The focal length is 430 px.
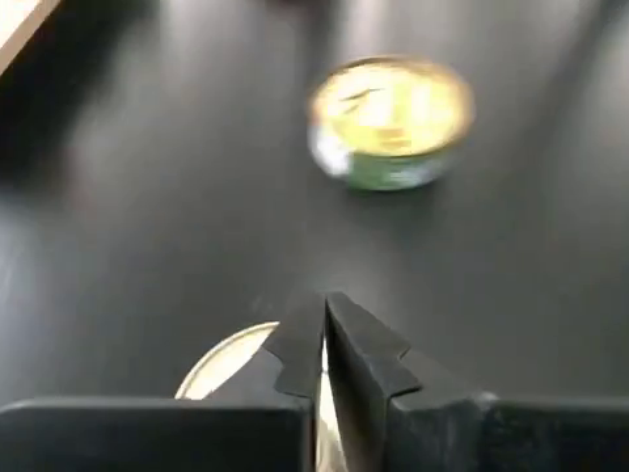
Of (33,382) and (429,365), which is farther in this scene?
(33,382)

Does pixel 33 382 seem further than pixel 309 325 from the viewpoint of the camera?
Yes

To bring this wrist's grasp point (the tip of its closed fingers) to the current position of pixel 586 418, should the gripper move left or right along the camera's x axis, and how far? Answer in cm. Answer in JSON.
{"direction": "right", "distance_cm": 1.9}

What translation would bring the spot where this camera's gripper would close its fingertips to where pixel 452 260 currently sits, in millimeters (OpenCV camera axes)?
(70, -7, 120)

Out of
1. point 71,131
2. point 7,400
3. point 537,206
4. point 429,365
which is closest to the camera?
point 429,365

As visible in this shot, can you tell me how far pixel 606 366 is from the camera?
0.659 ft

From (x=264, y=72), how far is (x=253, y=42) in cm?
4.0

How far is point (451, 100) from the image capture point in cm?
24.9

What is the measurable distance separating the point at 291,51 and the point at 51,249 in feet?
0.73

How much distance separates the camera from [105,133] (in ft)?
0.93

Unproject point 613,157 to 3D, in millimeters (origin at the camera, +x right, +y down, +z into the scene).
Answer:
(182, -48, 269)

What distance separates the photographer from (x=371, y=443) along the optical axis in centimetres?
6.9

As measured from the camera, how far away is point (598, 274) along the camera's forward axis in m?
0.23

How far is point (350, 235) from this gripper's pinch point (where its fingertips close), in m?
0.13

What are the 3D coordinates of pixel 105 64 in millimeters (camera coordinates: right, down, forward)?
(-165, -135, 323)

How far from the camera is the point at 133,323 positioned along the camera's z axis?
211 millimetres

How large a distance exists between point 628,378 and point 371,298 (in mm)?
119

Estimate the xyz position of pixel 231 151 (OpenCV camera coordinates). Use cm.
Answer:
(-5.4, -5.5, 27.4)

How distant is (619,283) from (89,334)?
0.27m

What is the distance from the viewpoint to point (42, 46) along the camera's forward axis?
338 millimetres

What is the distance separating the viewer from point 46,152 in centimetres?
27.5

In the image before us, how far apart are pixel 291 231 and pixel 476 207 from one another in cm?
10.7

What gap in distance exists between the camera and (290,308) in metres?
0.22

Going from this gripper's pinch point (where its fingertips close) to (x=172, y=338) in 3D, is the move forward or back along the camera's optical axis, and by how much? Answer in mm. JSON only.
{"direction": "forward", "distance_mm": 97}

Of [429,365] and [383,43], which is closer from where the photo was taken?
[429,365]

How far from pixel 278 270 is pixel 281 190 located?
0.05 meters

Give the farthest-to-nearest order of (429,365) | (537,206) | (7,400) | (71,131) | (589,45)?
(589,45) > (71,131) > (537,206) > (7,400) > (429,365)
